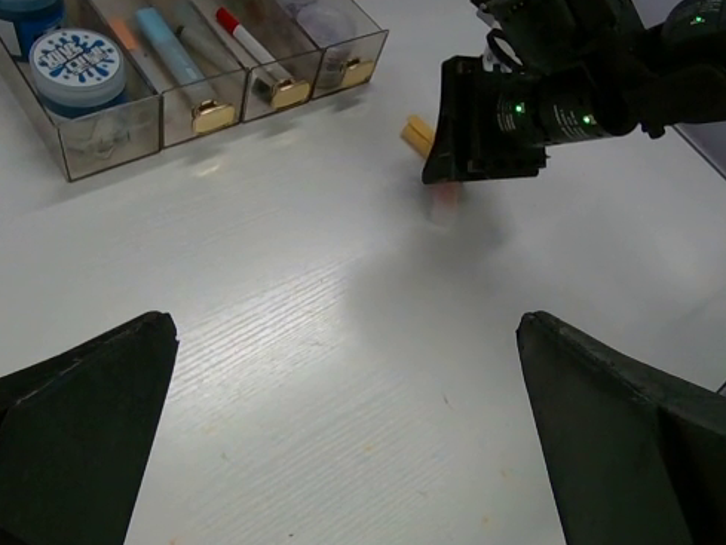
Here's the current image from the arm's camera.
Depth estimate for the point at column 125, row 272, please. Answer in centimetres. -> ~42.0 centimetres
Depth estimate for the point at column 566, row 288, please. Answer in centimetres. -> ~53.5 centimetres
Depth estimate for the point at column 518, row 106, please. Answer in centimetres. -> ~41.7 centimetres
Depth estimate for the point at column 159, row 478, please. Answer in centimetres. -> ~36.0 centimetres
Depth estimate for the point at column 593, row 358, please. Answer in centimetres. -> ~10.6 centimetres
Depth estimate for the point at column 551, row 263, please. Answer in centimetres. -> ~54.6 centimetres
